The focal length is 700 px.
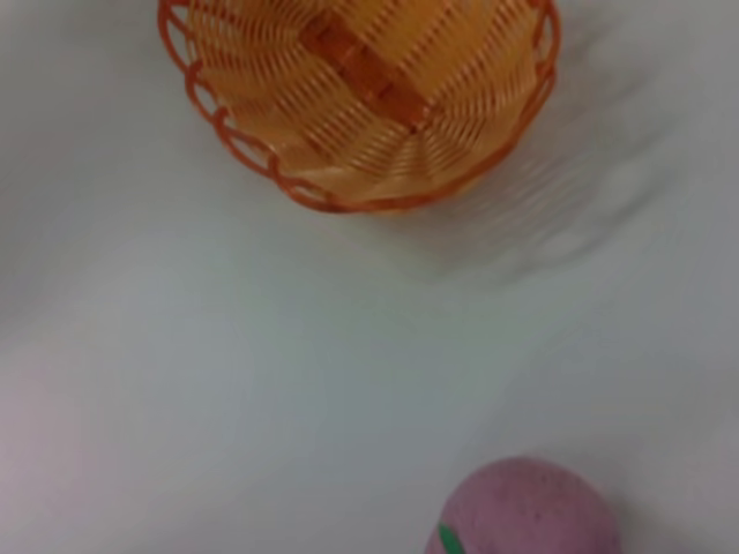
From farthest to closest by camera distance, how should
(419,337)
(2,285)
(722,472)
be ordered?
(2,285)
(419,337)
(722,472)

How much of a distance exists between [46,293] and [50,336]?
21 mm

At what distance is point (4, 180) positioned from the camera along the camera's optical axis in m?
0.34

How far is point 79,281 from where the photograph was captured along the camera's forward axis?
0.31 meters

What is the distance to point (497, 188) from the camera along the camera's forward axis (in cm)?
26.5

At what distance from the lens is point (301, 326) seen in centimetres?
27.2

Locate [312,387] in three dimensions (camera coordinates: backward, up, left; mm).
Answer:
(-262, -41, 24)

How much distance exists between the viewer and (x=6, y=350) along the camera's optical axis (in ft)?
1.02

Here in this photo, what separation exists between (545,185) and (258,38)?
0.13 m

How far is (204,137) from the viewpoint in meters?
0.32

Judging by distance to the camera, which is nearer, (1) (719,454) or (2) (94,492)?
(1) (719,454)

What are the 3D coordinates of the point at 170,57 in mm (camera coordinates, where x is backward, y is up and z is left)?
(-334, 105, 98)

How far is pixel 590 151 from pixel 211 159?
0.16 meters

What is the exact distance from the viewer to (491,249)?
10.17 inches

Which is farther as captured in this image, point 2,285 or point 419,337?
point 2,285

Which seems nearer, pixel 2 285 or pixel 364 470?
pixel 364 470

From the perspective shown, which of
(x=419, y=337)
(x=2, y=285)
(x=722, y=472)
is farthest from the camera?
(x=2, y=285)

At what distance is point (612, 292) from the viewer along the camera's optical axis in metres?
0.24

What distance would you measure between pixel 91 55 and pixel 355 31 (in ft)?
0.48

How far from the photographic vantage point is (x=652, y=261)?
240 millimetres

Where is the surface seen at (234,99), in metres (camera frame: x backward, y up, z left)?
(-0.277, 0.071, 0.056)

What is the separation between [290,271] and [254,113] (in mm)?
64
